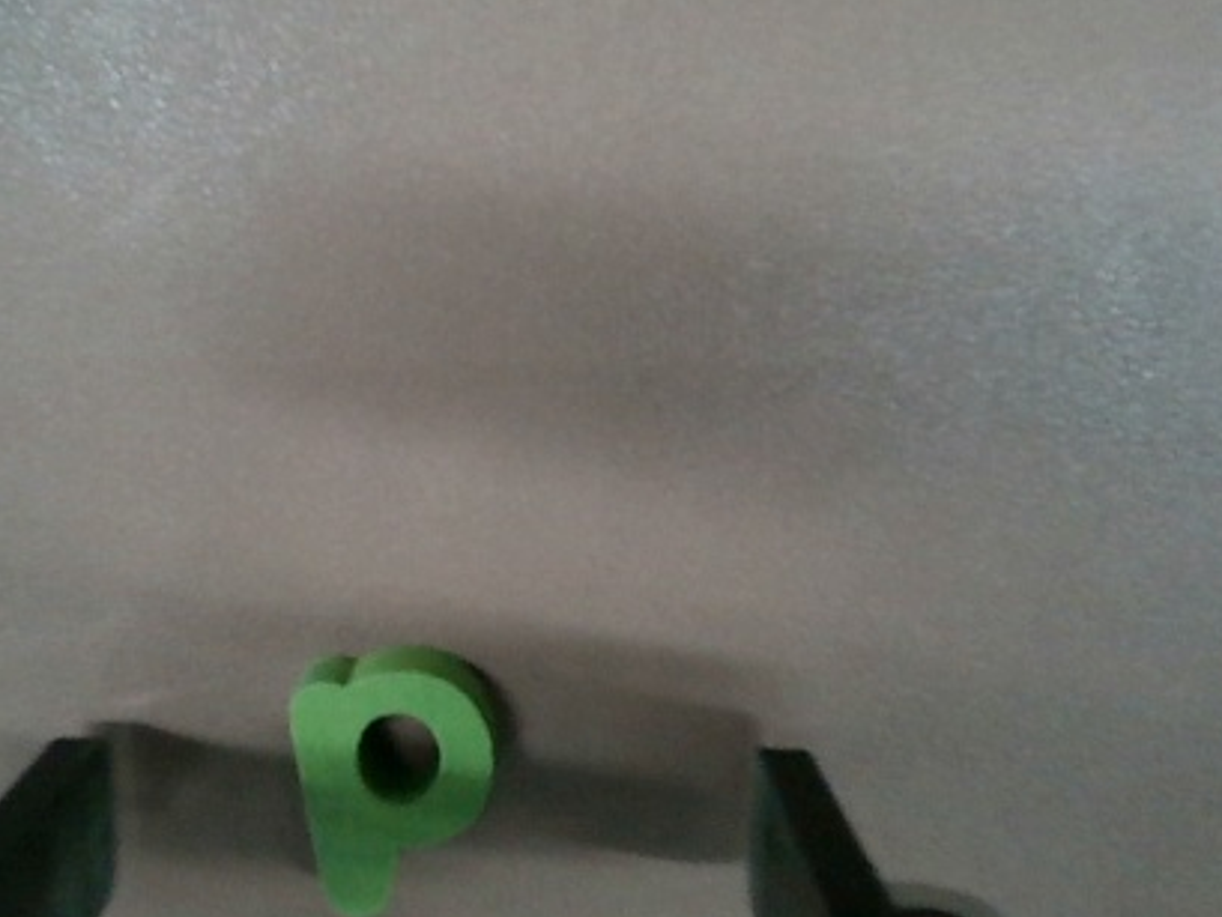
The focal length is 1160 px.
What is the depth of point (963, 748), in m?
0.151
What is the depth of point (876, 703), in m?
0.150
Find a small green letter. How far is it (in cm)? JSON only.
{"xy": [371, 804], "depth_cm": 14.4}
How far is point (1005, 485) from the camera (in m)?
0.145
